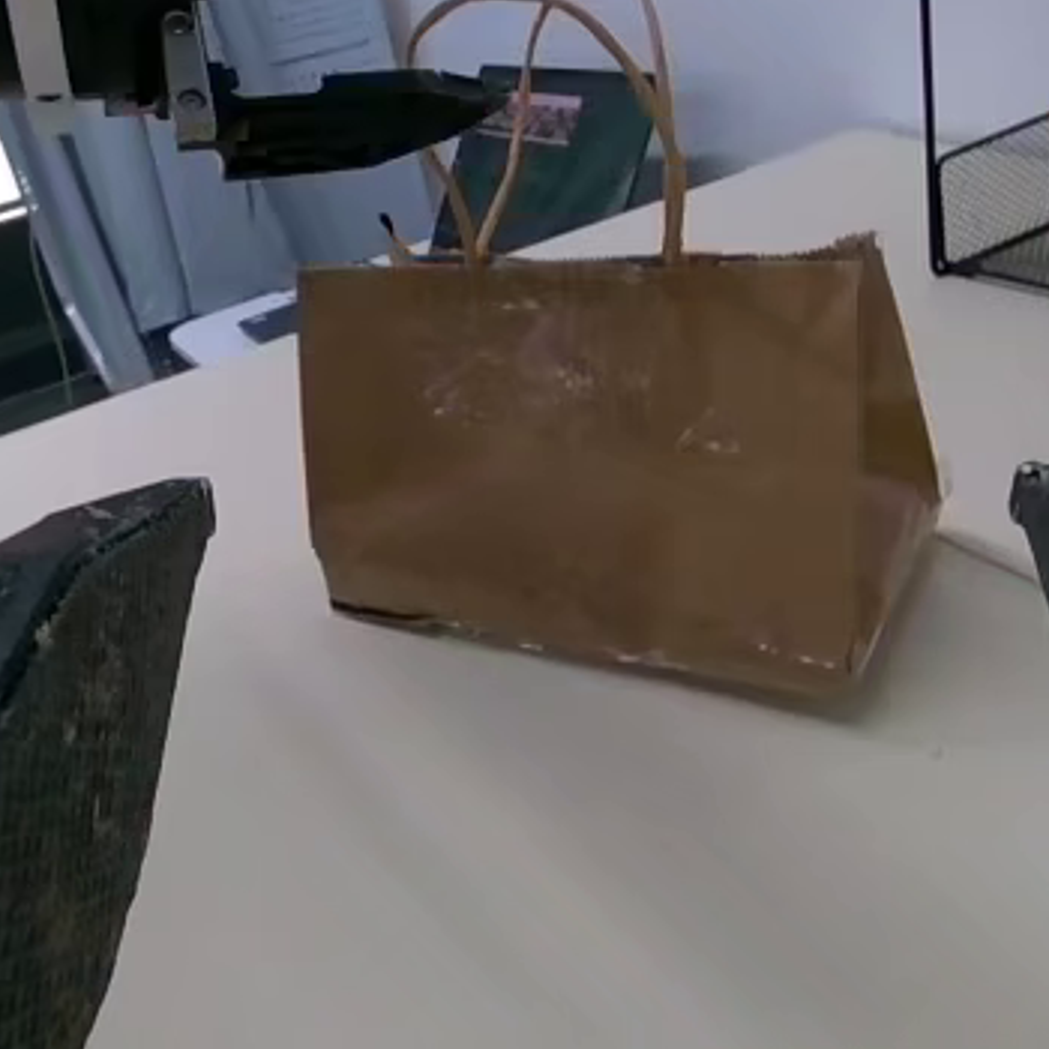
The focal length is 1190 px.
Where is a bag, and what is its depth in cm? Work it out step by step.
Pixel: (594, 448)
Opposite edges: (358, 267), (911, 374)
Size in the image = √((911 − 358)² + (374 − 267)²) = 563 px
True size ≈ 17.5 cm
Depth = focal length × true size / size in the image = 1190 × 17.5 / 563 = 37.0 cm
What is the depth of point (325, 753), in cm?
38.0
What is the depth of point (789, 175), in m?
0.86
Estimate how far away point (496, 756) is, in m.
0.36
